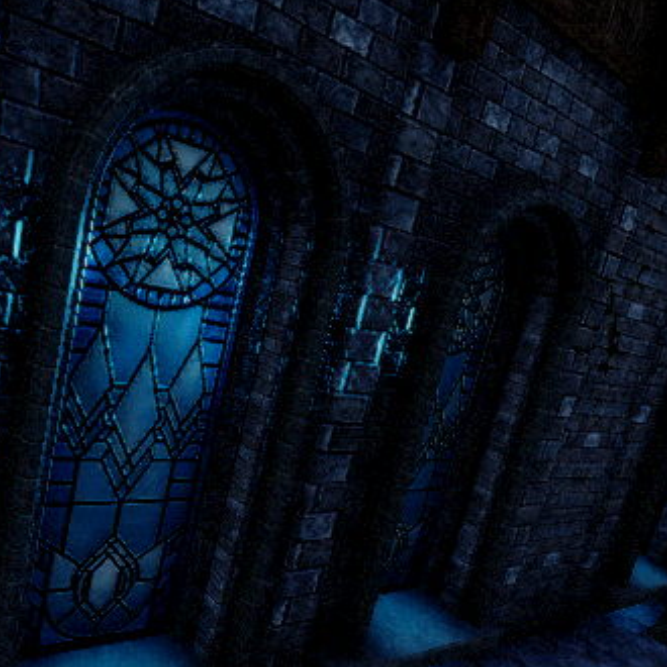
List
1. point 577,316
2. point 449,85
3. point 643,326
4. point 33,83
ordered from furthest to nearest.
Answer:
1. point 643,326
2. point 577,316
3. point 449,85
4. point 33,83

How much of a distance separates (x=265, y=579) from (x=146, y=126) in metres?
3.08

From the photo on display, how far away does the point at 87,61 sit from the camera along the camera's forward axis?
3224mm

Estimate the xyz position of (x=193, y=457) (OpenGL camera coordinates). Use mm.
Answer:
(-1042, -926, -4597)

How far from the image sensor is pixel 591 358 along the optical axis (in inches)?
283

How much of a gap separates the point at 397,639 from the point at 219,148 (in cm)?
450

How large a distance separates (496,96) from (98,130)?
3.29 meters

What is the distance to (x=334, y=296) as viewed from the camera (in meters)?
4.24

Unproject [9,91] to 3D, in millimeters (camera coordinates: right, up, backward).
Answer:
(-1533, 1122, -3013)

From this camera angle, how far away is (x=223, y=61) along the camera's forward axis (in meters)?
3.40

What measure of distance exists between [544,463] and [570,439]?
0.58 meters

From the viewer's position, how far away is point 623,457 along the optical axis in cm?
819

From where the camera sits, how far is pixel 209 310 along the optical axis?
4432 mm

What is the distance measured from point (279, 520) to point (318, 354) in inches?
46.7

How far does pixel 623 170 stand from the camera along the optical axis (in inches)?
261

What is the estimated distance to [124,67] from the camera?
10.8 ft

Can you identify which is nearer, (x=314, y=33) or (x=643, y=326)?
(x=314, y=33)

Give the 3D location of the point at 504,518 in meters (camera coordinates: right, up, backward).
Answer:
(1.65, -1.85, -6.42)

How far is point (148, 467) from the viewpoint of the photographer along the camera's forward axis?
437cm

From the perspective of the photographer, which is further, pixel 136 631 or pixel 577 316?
pixel 577 316

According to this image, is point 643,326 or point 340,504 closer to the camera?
point 340,504

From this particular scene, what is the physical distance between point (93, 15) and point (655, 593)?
9.70m

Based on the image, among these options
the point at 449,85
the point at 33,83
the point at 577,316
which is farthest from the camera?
the point at 577,316
